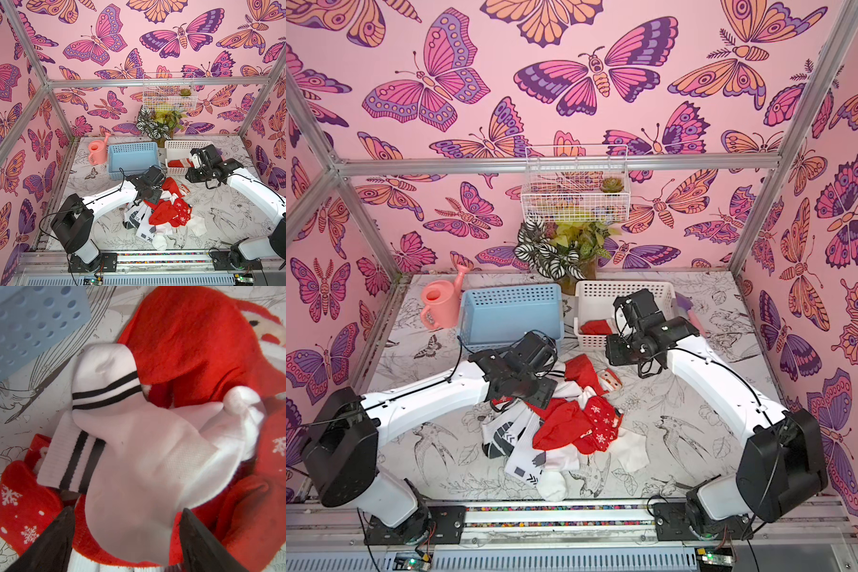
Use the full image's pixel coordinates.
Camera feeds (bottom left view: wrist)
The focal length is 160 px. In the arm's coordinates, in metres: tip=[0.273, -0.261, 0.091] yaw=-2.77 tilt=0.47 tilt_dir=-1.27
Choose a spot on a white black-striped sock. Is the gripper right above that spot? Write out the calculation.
White black-striped sock: pixel (129, 459)
Spot straight below the gripper: (127, 516)
Offset right in the picture ≈ 0.002 m
Offset up in the picture ≈ 0.032 m
Picture right, in the arm's axes = (cos(yaw), sin(yaw)) = (cos(-2.77), sin(-2.77)) = (-0.932, -0.363)
Picture up, in the arm's axes = (-sin(yaw), cos(yaw)) = (0.363, -0.932)
Move = offset right × picture right + offset up × picture up = 0.002 × (-0.932, -0.363) + 0.032 × (0.363, -0.932) = (0.010, -0.031) m
Goal = tip + move = (0.273, -0.261) + (0.010, -0.031) = (0.283, -0.292) m
Distance to move = √(0.010² + (-0.031)²) = 0.033 m
Lined up (within 0.02 m)? 0.033 ≥ 0.02, so no
